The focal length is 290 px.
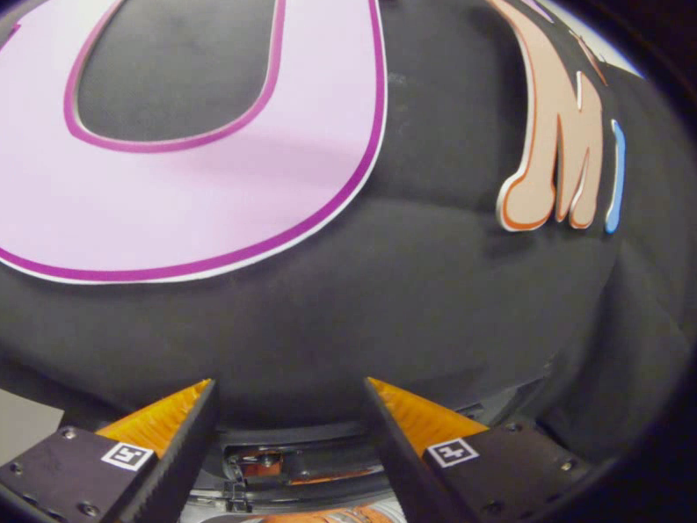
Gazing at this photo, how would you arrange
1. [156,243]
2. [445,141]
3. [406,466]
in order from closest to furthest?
[406,466] < [156,243] < [445,141]

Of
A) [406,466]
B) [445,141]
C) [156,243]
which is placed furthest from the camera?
[445,141]

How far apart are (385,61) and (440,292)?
16.4 centimetres

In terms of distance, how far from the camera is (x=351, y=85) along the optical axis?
0.11m

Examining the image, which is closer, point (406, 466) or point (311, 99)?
point (406, 466)

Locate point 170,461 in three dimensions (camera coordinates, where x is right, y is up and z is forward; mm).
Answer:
(-52, -73, 56)

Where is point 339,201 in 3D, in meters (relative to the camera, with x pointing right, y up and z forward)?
(-0.003, 0.032, 0.131)

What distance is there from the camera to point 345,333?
164 millimetres

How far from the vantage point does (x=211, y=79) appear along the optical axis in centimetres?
8.9

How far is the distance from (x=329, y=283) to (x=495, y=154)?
0.15 m

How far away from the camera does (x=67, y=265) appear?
8.4 centimetres

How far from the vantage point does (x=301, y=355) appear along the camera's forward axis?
6.10 inches

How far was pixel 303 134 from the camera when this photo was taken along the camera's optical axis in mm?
114

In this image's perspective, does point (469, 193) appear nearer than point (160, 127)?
No

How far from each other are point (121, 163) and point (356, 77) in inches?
4.56

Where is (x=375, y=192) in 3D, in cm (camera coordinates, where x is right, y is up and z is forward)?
(1.4, 3.9, 14.1)

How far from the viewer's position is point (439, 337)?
200 mm

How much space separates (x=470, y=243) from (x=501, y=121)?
0.345 ft

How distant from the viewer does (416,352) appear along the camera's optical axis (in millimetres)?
194

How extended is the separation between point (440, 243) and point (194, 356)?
0.16 meters

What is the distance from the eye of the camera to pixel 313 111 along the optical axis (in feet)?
0.37

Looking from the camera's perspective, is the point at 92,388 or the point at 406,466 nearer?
the point at 406,466
